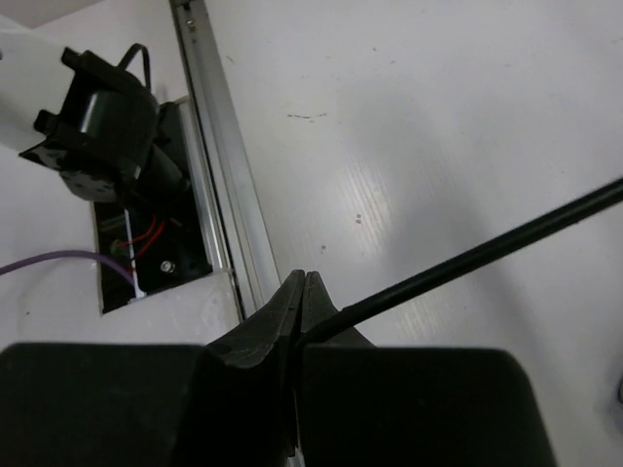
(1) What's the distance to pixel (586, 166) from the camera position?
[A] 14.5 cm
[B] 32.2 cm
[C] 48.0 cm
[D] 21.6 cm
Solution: B
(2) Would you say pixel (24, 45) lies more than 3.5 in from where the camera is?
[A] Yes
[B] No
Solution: A
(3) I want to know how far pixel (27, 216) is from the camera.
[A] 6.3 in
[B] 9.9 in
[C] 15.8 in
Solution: C
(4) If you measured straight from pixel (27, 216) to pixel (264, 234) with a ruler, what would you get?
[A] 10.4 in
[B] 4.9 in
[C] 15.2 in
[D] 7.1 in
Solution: A
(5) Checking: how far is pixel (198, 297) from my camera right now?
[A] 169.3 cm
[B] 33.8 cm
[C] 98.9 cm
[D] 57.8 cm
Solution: B
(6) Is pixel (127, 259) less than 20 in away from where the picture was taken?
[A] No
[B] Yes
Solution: B
